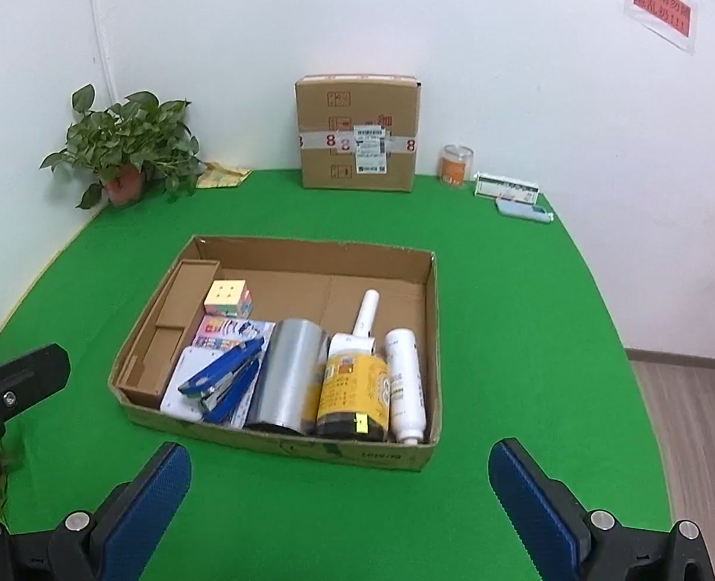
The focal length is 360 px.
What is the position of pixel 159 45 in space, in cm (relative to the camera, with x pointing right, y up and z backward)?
(-55.6, 74.9, -77.6)

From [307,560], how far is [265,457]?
0.148 meters

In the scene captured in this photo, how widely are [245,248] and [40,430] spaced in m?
0.513

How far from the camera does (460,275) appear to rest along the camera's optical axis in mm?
687

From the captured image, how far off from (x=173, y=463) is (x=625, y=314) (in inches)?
64.11

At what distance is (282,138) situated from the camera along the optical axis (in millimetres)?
982

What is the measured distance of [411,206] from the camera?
87.1 centimetres

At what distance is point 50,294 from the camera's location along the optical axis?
67.0cm

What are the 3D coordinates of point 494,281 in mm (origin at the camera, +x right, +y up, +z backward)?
(267, 22, -678)

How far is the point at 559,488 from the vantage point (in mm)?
77

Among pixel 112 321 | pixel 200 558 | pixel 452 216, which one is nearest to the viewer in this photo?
pixel 200 558

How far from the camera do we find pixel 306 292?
63.7cm

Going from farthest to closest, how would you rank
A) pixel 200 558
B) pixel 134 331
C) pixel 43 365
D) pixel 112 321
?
pixel 112 321, pixel 134 331, pixel 200 558, pixel 43 365

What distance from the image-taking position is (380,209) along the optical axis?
0.862 metres

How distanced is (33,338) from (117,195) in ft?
1.716

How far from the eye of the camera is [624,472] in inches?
15.12

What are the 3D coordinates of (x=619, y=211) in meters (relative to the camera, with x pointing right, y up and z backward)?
(0.859, 0.288, -0.955)

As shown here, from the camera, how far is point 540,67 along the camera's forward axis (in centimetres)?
74.0

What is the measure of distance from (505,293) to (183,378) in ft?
1.861

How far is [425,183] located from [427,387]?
66.3 cm

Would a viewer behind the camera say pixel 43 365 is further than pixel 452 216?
No

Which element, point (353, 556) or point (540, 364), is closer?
point (353, 556)

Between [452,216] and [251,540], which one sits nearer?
[251,540]
